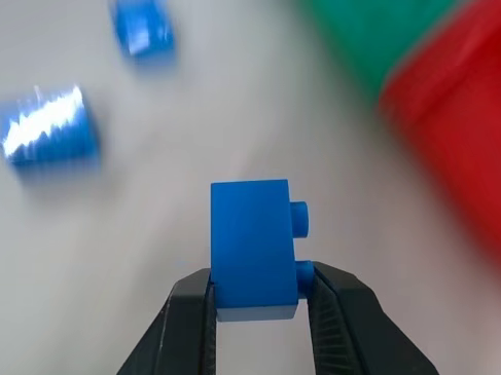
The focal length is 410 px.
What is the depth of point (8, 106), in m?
0.185
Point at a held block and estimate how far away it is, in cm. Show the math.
Pixel: (252, 245)
Endpoints: (258, 181), (263, 319)
Span in pixels = √((263 - 258)² + (319 - 181)²) = 138 px
Real span ≈ 3.3 cm
Distance from the camera = focal length · real span / span in pixels = 410 · 3.3 / 138 = 9.8 cm
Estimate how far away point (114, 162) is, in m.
0.170
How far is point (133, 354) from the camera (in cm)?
6.8
